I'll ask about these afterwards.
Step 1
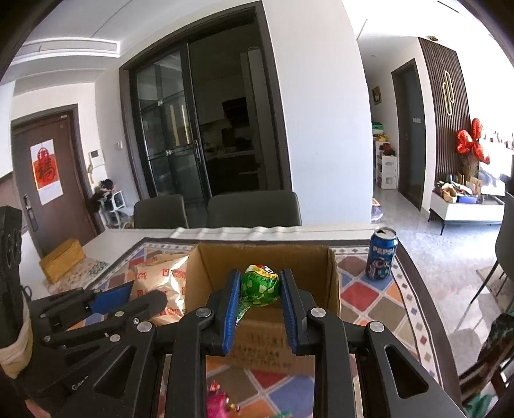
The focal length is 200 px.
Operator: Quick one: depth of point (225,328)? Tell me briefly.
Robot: Roughly 6.9 cm.
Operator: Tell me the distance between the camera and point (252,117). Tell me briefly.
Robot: 145.8 cm.
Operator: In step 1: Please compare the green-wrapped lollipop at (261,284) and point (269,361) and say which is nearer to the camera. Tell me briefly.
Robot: The green-wrapped lollipop at (261,284).
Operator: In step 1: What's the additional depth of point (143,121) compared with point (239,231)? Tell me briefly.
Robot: About 84.1 cm.
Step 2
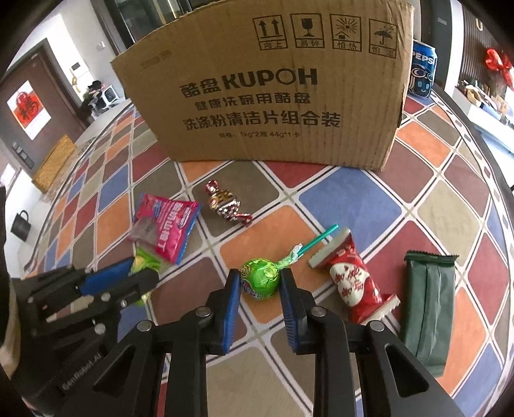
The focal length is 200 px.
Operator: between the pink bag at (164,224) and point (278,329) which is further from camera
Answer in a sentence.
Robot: The pink bag at (164,224) is farther.
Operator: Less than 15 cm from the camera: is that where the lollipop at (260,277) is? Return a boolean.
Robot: True
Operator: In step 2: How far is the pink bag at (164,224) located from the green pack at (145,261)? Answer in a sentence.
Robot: My estimate is 3.7 cm.
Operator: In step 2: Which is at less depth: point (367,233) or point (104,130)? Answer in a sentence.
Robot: Point (367,233) is closest.
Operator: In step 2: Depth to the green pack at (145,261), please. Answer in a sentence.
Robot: That's 13.1 cm.
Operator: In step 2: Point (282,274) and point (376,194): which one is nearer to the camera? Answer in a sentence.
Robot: Point (282,274) is closer to the camera.
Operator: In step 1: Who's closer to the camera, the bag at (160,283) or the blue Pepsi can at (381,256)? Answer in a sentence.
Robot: The bag is nearer.
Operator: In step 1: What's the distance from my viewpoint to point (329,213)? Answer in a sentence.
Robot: The camera is 140.3 cm from point (329,213).
